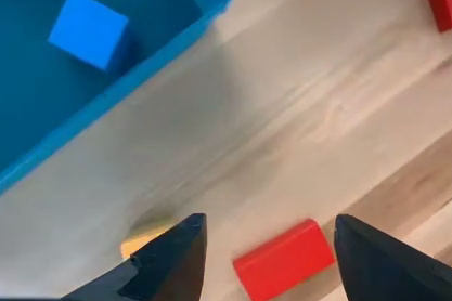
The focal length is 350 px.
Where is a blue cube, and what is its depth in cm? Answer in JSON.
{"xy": [89, 30], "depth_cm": 17.4}
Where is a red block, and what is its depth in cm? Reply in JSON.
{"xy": [294, 256], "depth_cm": 22.2}
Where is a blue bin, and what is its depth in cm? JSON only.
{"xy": [0, 96], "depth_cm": 19.8}
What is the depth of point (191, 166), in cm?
21.9
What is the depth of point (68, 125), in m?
0.145
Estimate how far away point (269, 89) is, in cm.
22.1
